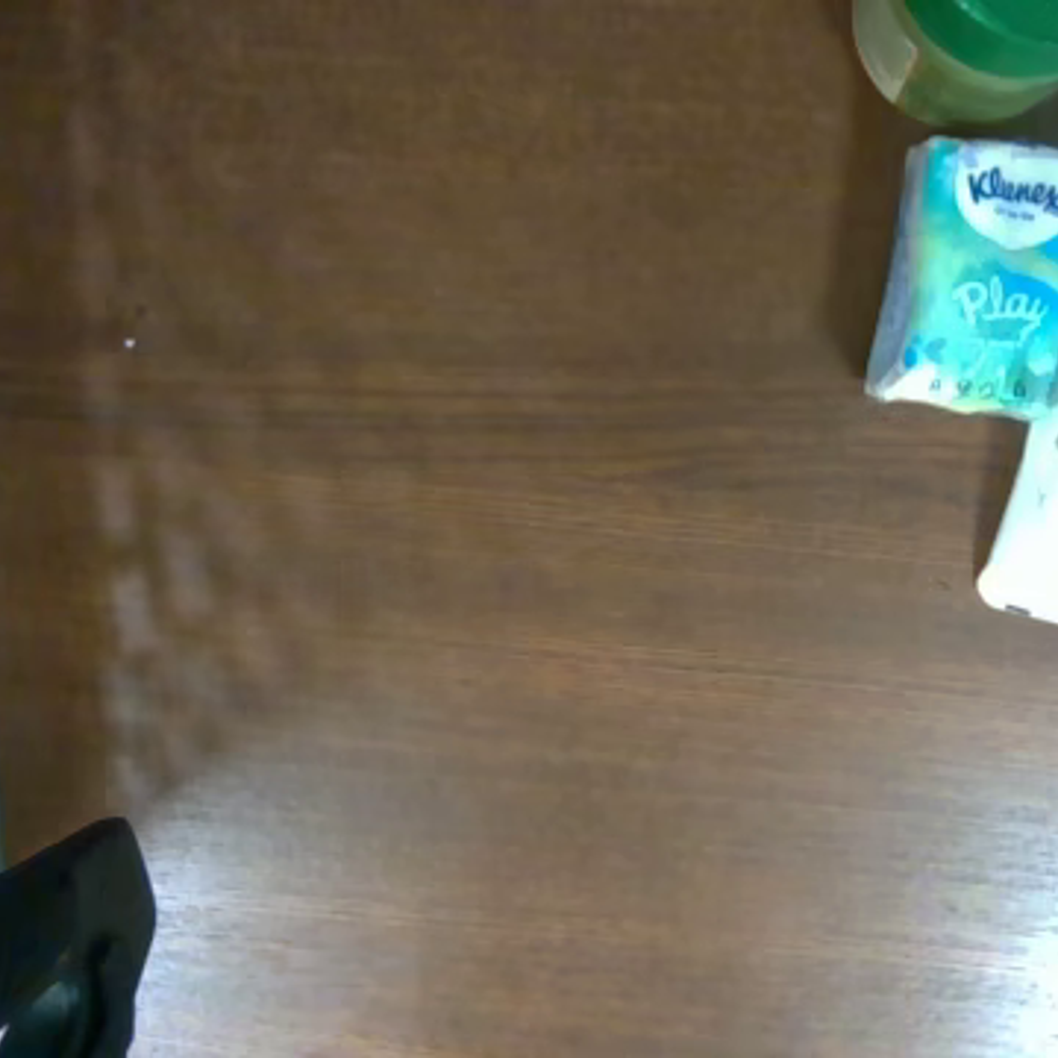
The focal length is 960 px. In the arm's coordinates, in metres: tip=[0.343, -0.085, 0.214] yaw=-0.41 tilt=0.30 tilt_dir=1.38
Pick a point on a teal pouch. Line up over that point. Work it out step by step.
Teal pouch: at (997, 207)
Spot straight below the gripper: (671, 525)
Gap right in the picture ≈ 0.088 m
Gap up in the picture ≈ 0.095 m
Picture right, in the arm's axes = (cos(yaw), sin(yaw)) = (cos(-0.41), sin(-0.41)) = (0.917, -0.399)
Picture up, in the arm's axes = (-sin(yaw), cos(yaw)) = (0.399, 0.917)
Move = gap right * picture right + gap up * picture up = 0.088 * (0.917, -0.399) + 0.095 * (0.399, 0.917) = (0.119, 0.052) m
Goal = tip + move = (0.343, -0.085) + (0.119, 0.052) = (0.462, -0.033) m
Length of the move = sqrt(0.119^2 + 0.052^2) = 0.130 m
Already lined up (within 0.02 m)? 0.130 >= 0.02, so no
